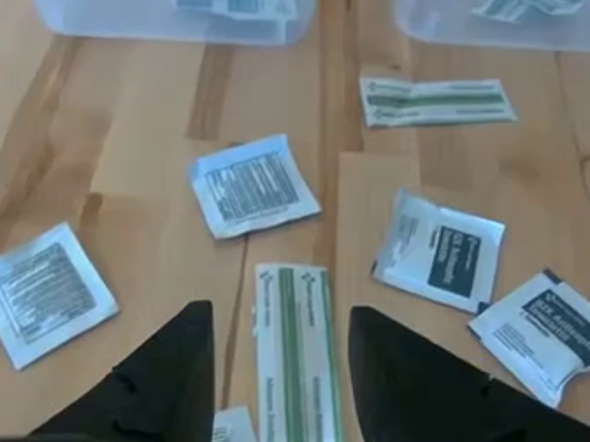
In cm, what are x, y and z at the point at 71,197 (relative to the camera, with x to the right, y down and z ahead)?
(-11.8, -1.2, 28.8)

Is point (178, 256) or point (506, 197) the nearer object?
point (178, 256)

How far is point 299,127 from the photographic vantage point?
0.329 metres

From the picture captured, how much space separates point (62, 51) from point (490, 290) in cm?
28.9

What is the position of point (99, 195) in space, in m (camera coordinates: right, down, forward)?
(-0.103, -0.013, 0.291)

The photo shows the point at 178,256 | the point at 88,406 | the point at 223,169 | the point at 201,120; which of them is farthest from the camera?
the point at 201,120

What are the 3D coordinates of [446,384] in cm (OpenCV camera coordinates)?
(1.9, 2.1, 7.5)

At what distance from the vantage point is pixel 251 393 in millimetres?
239

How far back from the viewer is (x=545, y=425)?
0.066 meters

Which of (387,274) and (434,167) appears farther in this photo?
(434,167)

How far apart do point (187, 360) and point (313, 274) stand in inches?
7.75

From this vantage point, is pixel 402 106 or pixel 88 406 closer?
pixel 88 406

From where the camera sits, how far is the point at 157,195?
0.963 feet

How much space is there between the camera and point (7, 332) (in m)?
0.243

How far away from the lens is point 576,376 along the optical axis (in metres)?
0.257

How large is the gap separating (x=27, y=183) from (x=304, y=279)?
156mm

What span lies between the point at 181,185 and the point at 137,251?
0.046m

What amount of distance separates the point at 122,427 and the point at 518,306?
0.807ft

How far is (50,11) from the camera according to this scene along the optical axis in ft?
1.139

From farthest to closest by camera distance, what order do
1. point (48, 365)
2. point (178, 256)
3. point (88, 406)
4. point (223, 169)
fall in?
point (223, 169)
point (178, 256)
point (48, 365)
point (88, 406)

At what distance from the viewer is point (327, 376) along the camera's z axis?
9.68 inches

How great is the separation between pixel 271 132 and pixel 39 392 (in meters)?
0.182

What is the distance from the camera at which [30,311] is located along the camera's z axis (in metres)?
0.249
